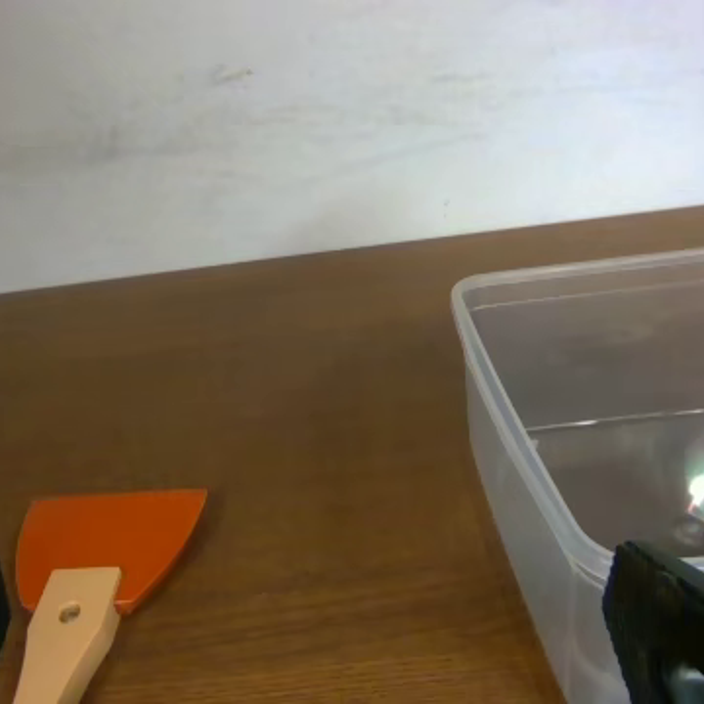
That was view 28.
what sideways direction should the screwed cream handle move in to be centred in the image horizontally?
Right.
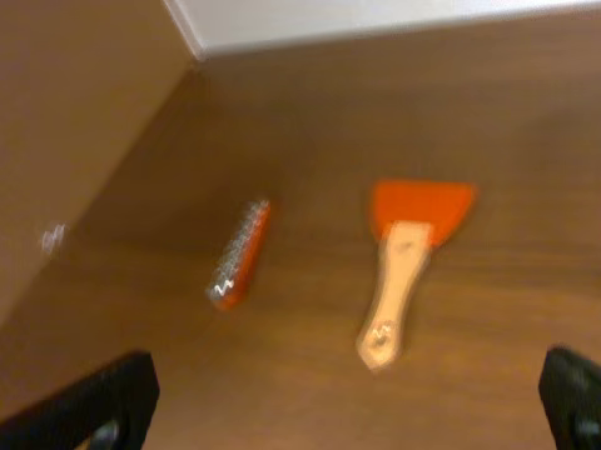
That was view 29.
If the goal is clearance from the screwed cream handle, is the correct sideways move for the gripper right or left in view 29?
Left.
